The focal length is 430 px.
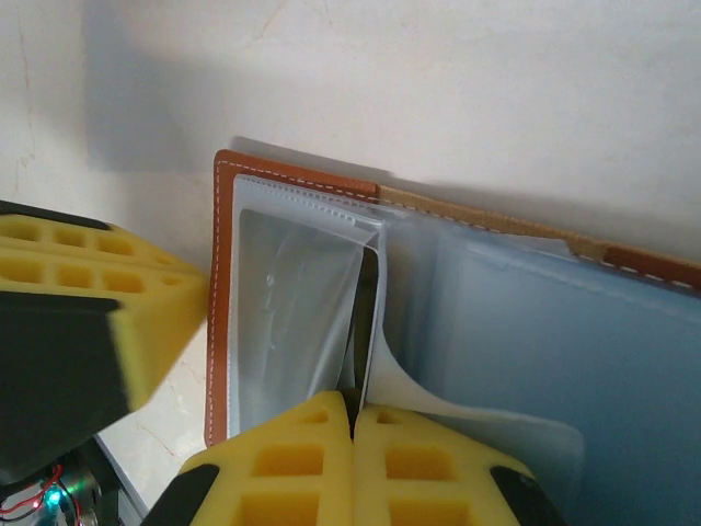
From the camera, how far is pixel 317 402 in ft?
0.282

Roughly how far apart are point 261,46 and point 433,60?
0.053m

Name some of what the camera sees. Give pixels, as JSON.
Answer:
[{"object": "clear sleeves", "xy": [297, 308]}]

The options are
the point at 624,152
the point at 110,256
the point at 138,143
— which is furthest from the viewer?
the point at 138,143

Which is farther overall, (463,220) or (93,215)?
(93,215)

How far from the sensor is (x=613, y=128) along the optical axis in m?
0.062

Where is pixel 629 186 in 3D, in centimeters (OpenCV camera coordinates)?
(4.1, -1.1, 6.2)

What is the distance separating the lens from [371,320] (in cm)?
8.7

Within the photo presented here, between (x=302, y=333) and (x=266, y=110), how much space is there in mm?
59

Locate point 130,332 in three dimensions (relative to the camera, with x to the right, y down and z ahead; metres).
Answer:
(-0.055, 0.017, 0.108)

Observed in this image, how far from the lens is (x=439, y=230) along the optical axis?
8.0 centimetres

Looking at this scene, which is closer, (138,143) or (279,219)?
(279,219)

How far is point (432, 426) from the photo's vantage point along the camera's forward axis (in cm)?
7.5

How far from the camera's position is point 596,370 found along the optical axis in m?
0.065

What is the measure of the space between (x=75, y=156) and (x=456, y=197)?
21.5 cm

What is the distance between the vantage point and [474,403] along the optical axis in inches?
3.13

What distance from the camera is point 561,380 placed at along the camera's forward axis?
68 mm

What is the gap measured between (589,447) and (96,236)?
0.136 metres
